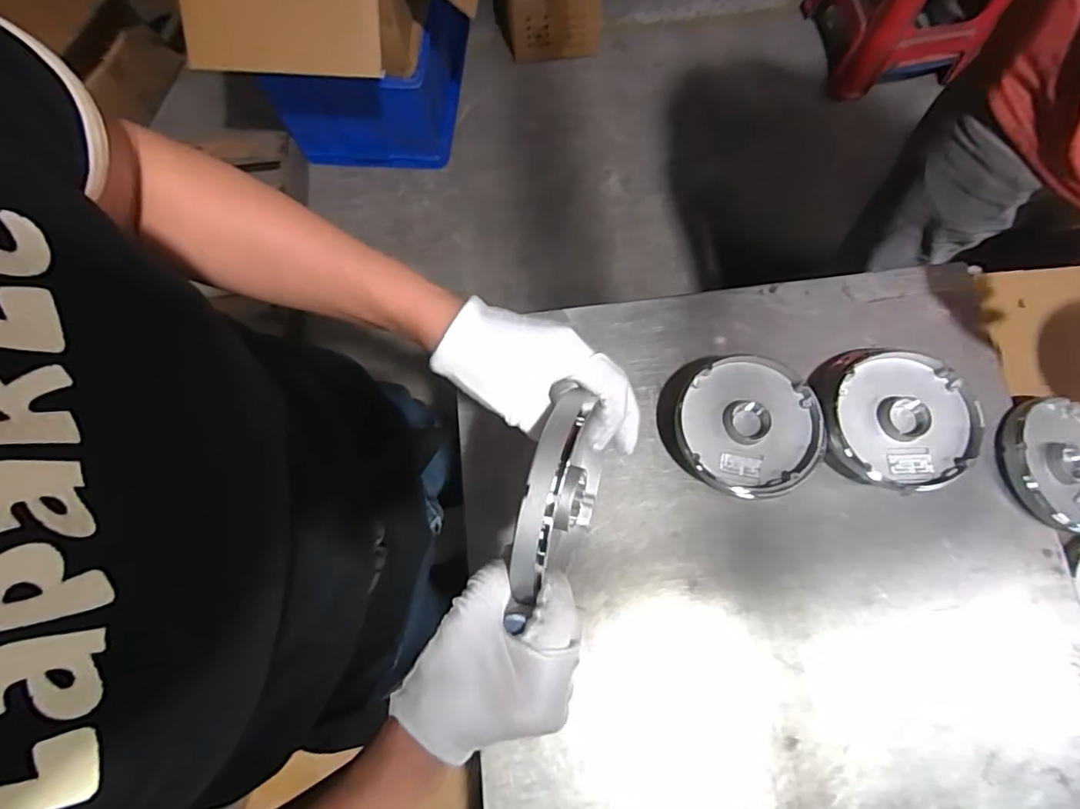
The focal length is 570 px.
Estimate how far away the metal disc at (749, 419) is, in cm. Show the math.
Edges: (672, 427), (824, 427)
Real size: about 15.8 cm
Size in the image = 824 - 672 = 152 px
Depth = focal length * real size / size in the image = 570 * 15.8 / 152 = 59.2 cm
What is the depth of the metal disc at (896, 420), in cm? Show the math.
Edges: (824, 420), (982, 420)
Real size: about 16.5 cm
Size in the image = 982 - 824 = 158 px
Depth = focal length * real size / size in the image = 570 * 16.5 / 158 = 59.5 cm
